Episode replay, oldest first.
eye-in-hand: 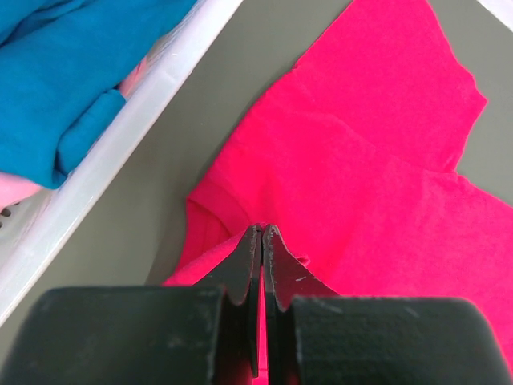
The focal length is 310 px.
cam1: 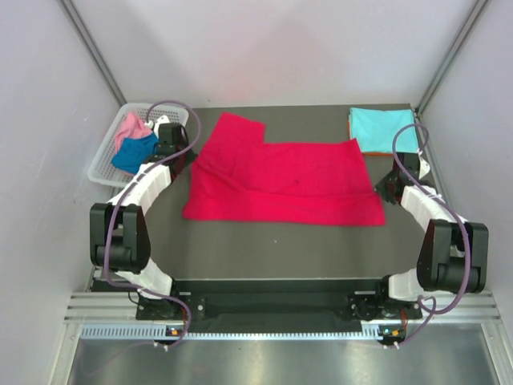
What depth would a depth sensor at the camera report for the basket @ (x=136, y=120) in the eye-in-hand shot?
14.1 centimeters
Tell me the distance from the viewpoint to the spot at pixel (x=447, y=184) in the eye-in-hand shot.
33.9 centimeters
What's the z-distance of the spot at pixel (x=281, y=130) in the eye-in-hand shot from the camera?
27.0 centimeters
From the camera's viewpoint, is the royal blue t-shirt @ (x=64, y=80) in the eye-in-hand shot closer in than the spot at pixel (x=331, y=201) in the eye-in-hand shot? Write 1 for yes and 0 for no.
1
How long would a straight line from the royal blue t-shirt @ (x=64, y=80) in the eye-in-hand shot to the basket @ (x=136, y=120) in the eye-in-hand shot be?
4.9 centimeters
